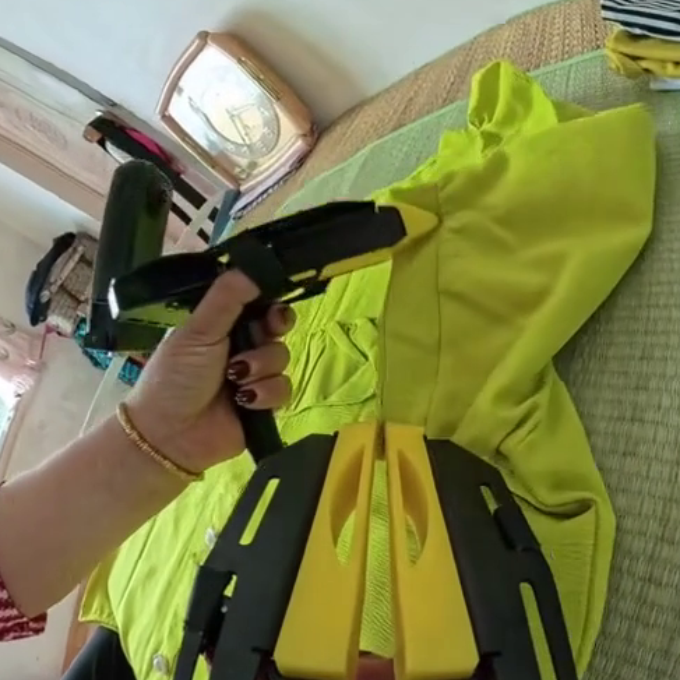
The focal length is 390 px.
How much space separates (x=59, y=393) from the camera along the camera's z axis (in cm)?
256.6

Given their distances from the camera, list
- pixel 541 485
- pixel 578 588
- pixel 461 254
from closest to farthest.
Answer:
pixel 578 588 → pixel 541 485 → pixel 461 254

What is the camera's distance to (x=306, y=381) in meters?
0.33

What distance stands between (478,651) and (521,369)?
0.413 feet

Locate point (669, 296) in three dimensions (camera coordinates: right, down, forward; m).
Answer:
(0.148, -0.029, 0.141)

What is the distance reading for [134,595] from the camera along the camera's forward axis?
37.1 cm

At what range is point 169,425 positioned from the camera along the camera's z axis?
7.16 inches

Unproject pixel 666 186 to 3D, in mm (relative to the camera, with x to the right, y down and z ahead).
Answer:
(179, -101, 170)

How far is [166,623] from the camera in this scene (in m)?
0.29

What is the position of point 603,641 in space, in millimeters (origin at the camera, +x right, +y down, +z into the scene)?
(92, 99, 87)

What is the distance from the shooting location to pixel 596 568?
101mm

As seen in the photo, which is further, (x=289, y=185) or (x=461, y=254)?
(x=289, y=185)

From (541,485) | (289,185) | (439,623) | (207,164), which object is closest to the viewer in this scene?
(439,623)

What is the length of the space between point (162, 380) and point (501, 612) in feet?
0.56

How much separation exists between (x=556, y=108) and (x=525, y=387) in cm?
21.8

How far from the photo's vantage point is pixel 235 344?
0.19m

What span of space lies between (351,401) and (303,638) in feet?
0.70

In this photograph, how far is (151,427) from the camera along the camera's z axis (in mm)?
182

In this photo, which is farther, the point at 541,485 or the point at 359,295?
the point at 359,295

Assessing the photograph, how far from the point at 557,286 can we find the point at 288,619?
173 mm

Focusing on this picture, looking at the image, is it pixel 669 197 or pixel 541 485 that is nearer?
pixel 541 485

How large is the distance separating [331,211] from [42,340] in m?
3.22

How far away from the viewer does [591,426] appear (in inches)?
5.48
